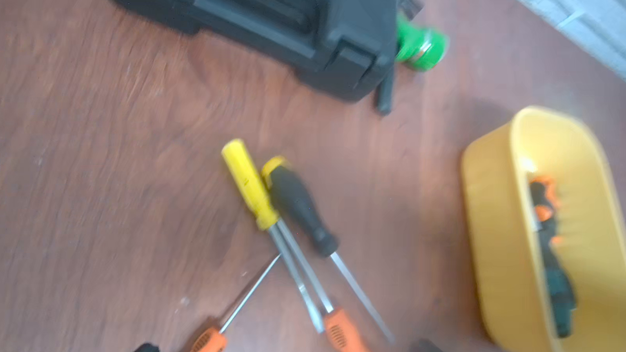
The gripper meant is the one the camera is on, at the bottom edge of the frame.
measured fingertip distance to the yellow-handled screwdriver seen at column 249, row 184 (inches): 5.1
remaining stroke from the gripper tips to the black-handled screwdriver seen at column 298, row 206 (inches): 4.9
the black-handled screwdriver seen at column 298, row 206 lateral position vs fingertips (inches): 0.3 right
